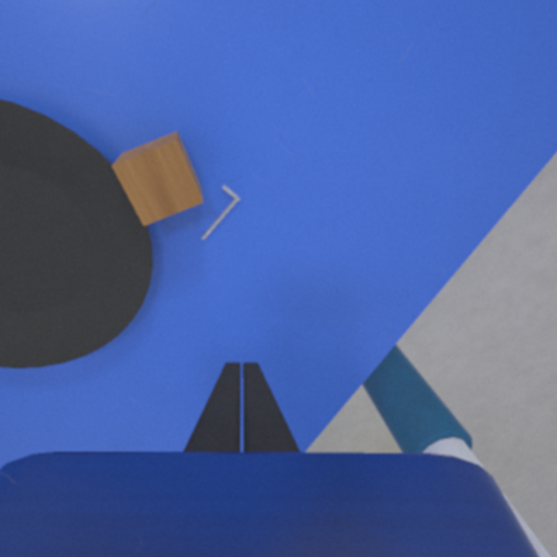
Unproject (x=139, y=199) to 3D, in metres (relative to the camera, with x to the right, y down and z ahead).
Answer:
(-0.096, -0.054, 0.230)

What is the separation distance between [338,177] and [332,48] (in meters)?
0.10

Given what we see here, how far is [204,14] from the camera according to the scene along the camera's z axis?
22.4 centimetres

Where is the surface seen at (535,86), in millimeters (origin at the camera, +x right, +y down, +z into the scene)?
(209, -160, 311)

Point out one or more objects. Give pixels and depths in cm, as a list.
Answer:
- block [159,179]: 22.7 cm
- hex key [224,213]: 29.3 cm

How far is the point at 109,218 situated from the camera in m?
0.26

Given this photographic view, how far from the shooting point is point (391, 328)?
0.41 m

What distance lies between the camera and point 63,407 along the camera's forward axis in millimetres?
358

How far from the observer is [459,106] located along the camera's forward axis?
30.3cm

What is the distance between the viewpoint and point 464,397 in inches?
67.54

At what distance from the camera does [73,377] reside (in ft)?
1.12

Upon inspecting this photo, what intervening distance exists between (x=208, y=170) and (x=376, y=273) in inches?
7.68

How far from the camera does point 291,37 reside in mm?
245

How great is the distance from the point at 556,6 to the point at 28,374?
0.55m
